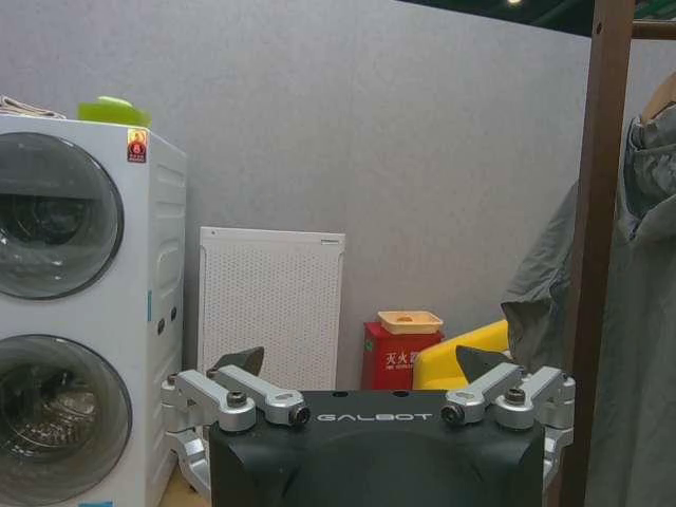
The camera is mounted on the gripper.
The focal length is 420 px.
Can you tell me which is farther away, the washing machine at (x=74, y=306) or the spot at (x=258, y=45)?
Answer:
the spot at (x=258, y=45)
